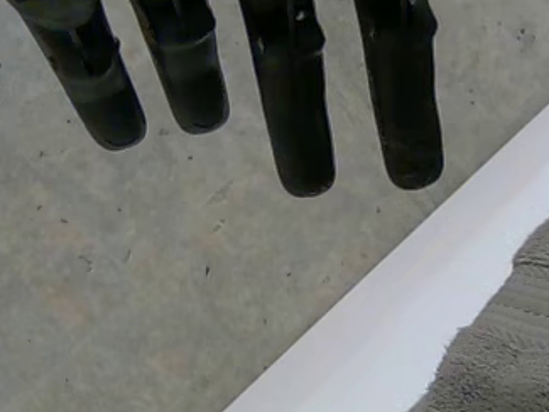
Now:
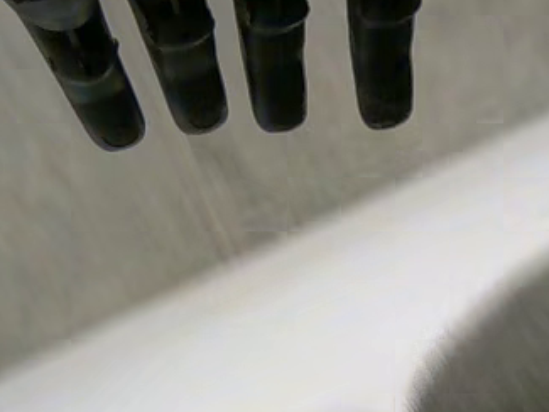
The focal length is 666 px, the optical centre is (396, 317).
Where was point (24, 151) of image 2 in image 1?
[219, 143]
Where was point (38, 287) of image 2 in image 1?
[265, 277]
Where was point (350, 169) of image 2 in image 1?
[509, 87]
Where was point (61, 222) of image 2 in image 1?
[269, 206]
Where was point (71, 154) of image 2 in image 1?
[261, 136]
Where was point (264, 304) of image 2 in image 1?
[501, 215]
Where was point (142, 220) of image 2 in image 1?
[339, 185]
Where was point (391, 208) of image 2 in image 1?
out of view
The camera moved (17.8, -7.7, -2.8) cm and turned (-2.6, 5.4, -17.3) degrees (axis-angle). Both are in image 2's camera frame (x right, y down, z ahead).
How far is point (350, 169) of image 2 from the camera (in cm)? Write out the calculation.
In image 1: (509, 87)
Lens distortion: small
Corrected for the turn = (509, 87) rotated by (2.6, -5.4, 17.3) degrees = (515, 92)
Shift in x = 515 - 350 = 165 px
Pixels from centre = 515 - 396 = 119 px
Depth = (focal length × move right - pixels from centre × move ahead) / shift = (666 × 17.8 - 119 × (-2.8)) / 165 = (11854.8 - (-333.2)) / 165 = 12188 / 165 = 73.9 cm
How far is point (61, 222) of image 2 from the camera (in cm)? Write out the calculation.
In image 1: (269, 206)
Lens distortion: small
Corrected for the turn = (269, 206) rotated by (2.6, -5.4, 17.3) degrees = (247, 129)
Shift in x = 247 - 61 = 186 px
Pixels from centre = 247 - 396 = -149 px
Depth = (focal length × move right - pixels from centre × move ahead) / shift = (666 × 17.8 - (-149) × (-2.8)) / 186 = (11854.8 - 417.2) / 186 = 11437.6 / 186 = 61.5 cm
